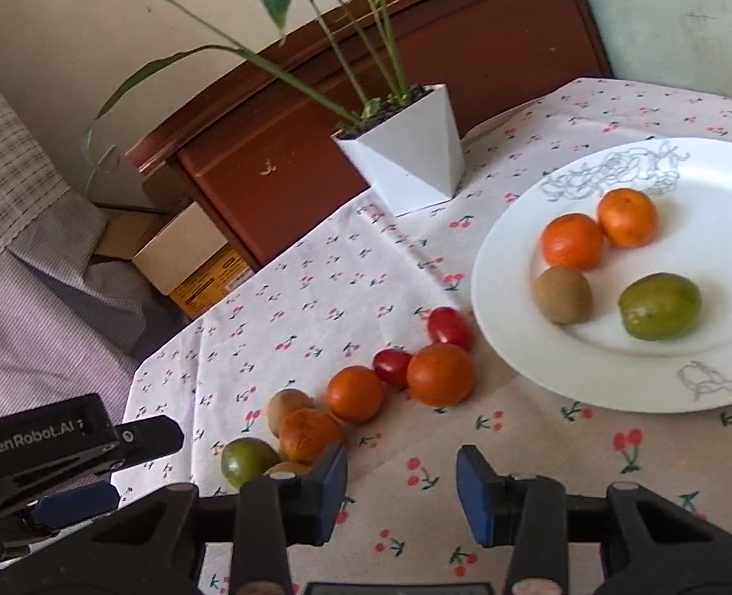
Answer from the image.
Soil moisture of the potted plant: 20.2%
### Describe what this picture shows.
A robot gripper reaches over a table with a cherry-patterned cloth, where orange, green, brown and red fruits lie beside a white plate holding more fruit, with a potted plant behind them.

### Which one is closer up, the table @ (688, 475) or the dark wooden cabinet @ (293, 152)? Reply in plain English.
Of the table @ (688, 475) and the dark wooden cabinet @ (293, 152), nearest the camera position is the table.

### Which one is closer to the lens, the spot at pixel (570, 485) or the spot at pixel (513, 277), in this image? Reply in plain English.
Of the spot at pixel (570, 485) and the spot at pixel (513, 277), nearest the camera position is the spot at pixel (570, 485).

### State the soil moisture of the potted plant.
The soil moisture of the potted plant is 20.2%.

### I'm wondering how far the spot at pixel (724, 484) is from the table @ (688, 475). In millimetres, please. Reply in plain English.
A string stretched from the table @ (688, 475) to the spot at pixel (724, 484) would measure 14 millimeters.

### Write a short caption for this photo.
A robot gripper faces a row of colorful fruit beside a white plate.

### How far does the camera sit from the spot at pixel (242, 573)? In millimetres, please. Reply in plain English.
From the lens, the spot at pixel (242, 573) is about 58 millimeters away.

